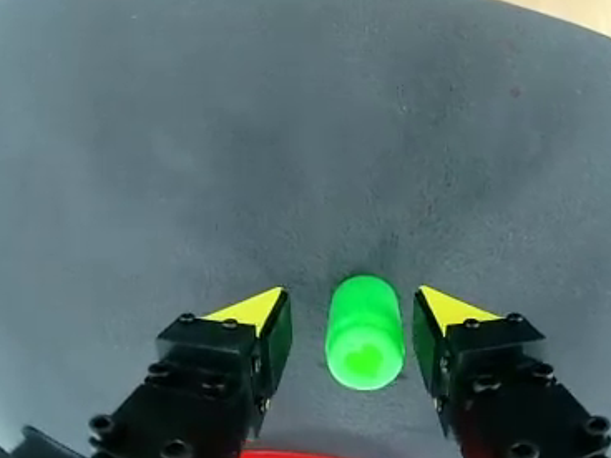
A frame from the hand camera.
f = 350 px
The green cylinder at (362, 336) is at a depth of 9 cm.
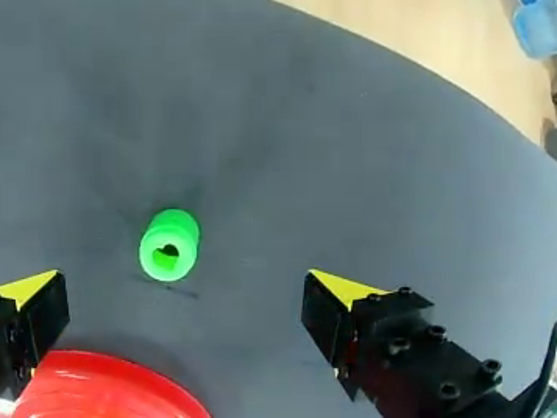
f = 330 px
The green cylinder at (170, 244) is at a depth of 14 cm.
